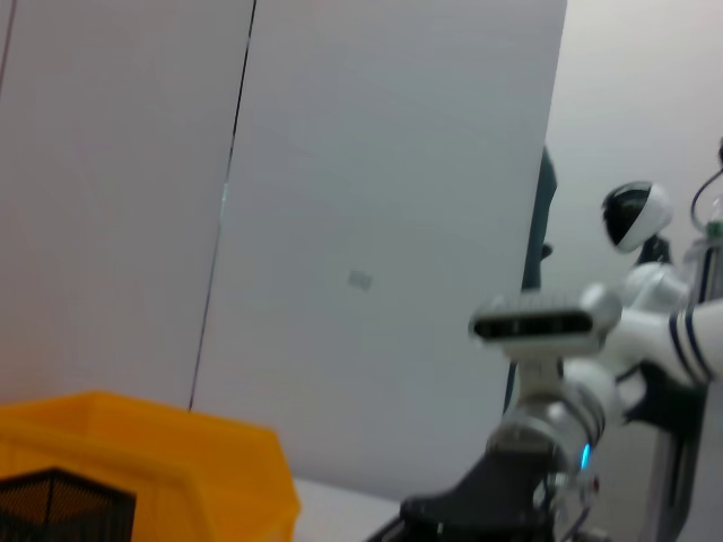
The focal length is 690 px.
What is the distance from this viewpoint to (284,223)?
0.905 metres

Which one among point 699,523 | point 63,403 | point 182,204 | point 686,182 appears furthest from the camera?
point 686,182

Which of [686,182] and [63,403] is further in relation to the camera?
[686,182]

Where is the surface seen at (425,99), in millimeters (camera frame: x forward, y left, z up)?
(894, -92, 226)

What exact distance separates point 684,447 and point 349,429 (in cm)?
140.8

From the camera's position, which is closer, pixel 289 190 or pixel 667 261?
pixel 289 190

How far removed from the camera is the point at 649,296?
1.796 metres

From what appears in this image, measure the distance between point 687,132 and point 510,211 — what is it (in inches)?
71.91

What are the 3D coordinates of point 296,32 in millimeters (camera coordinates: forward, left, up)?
(912, 76, 319)

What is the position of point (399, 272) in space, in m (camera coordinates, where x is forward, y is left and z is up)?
(0.889, -0.059, 0.001)

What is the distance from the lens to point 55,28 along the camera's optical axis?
0.573 metres

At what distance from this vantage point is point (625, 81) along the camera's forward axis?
243.1 cm

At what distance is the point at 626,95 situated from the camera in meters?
2.427

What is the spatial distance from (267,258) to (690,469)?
155.1 cm

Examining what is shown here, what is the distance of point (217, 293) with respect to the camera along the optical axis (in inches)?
35.93

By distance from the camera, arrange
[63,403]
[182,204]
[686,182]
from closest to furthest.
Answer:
[63,403], [182,204], [686,182]

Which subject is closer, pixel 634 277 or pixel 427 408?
pixel 427 408

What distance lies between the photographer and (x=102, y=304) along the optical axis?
692 millimetres

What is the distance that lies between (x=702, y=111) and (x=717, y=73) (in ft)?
0.466

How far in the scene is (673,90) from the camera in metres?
2.405

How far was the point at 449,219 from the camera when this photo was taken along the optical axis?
0.885 meters

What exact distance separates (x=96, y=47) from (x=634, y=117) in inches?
86.05

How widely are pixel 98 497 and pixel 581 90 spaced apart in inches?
93.41
